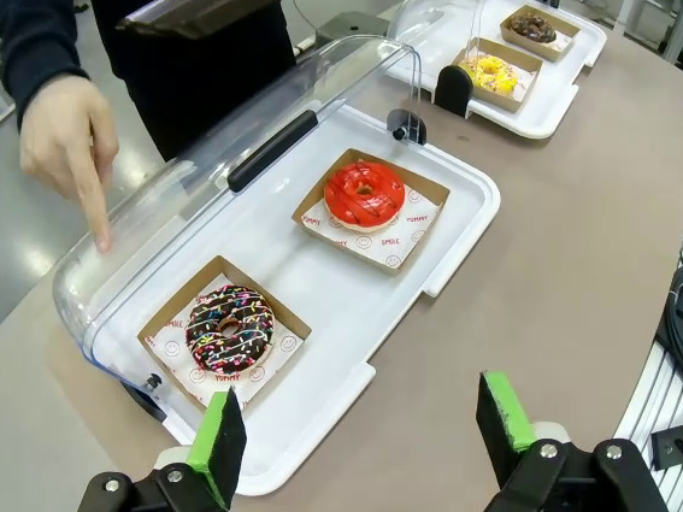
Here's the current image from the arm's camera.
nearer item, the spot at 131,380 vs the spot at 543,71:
spot at 131,380
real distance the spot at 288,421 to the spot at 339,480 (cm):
7.6
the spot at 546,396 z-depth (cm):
40.6
